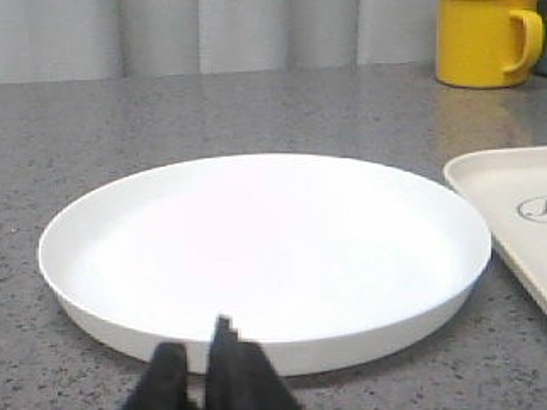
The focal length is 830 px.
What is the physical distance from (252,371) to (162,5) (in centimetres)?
62.6

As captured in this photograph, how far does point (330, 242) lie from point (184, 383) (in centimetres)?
27.5

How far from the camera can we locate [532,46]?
592 millimetres

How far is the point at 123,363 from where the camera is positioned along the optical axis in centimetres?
29.3

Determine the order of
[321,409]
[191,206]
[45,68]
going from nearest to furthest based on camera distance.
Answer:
[321,409] → [191,206] → [45,68]

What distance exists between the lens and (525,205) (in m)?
0.410

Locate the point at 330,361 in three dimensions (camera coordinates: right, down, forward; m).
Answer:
(0.019, 0.052, 0.280)

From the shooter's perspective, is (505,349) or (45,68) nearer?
(505,349)

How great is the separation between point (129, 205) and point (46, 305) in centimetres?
8.5

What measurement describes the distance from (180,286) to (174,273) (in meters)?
0.013

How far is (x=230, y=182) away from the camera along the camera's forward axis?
435 mm

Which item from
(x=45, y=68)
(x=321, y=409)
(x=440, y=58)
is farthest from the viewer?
(x=45, y=68)

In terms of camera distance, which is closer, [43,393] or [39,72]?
[43,393]

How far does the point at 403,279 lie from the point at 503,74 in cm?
32.1

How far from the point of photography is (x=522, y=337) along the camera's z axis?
303 mm

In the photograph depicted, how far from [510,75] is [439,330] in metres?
0.355

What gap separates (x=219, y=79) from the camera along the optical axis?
2.286 ft

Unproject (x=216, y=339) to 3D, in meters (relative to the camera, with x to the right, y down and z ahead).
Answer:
(-0.008, 0.020, 0.121)

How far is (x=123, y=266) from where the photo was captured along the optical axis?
36.2 cm

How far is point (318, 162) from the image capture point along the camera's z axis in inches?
16.94

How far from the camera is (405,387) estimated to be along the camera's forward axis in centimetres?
27.6

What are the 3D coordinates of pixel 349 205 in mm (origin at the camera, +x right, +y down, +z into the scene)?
(37, 0, 409)

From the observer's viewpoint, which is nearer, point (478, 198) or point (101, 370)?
point (101, 370)
